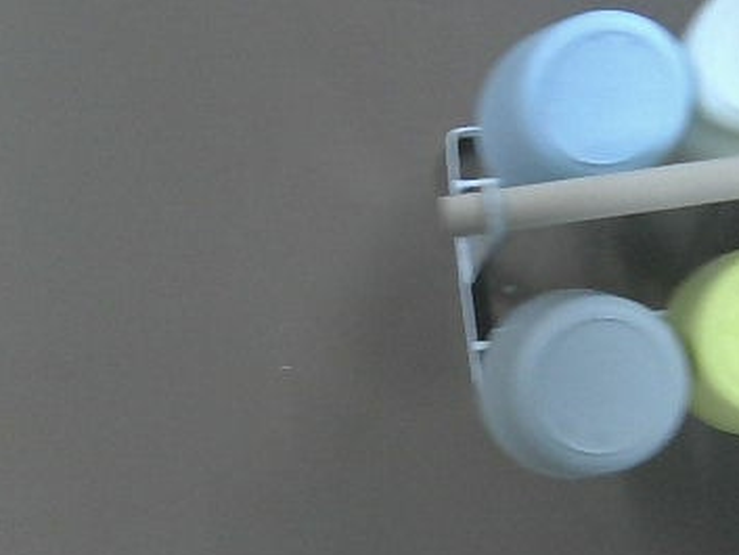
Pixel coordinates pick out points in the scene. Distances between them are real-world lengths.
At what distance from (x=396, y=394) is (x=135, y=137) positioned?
17.9 cm

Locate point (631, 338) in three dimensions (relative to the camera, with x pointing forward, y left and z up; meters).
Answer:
(0.315, -0.086, -0.020)

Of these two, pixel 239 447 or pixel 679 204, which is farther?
pixel 239 447

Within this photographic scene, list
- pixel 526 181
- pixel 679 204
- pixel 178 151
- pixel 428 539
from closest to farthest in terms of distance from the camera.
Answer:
pixel 679 204, pixel 526 181, pixel 428 539, pixel 178 151

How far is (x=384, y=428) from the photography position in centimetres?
46.4

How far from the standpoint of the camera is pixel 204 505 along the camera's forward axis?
0.466 m

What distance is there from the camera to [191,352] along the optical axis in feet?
1.558

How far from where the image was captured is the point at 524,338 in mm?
323

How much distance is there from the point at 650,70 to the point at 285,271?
0.214 metres

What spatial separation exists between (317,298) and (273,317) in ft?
0.075

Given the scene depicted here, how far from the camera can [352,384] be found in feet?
1.535

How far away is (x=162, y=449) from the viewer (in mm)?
470

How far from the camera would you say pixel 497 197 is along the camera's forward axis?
30.6cm

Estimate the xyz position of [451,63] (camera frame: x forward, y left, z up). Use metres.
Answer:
(0.482, -0.040, 0.105)

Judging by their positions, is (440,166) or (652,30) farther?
(440,166)

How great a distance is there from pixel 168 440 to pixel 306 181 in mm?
141

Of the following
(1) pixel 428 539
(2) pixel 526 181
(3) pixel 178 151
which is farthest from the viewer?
(3) pixel 178 151

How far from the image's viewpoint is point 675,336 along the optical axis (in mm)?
334

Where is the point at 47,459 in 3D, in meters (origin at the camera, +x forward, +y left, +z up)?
(0.473, 0.152, -0.087)

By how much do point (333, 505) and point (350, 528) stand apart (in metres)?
0.013

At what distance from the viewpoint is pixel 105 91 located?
49.2 centimetres

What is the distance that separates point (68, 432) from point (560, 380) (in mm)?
262
